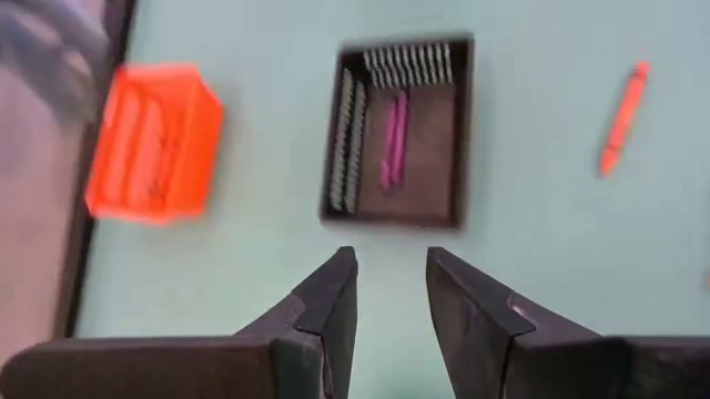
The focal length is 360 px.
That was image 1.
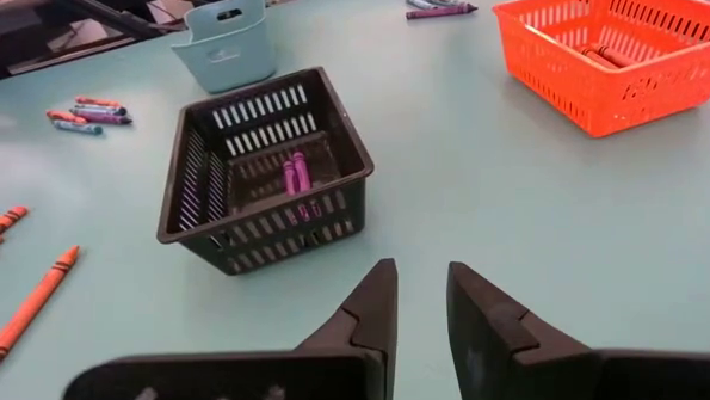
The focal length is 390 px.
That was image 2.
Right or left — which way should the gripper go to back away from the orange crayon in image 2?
right
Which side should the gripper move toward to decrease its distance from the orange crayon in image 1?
right
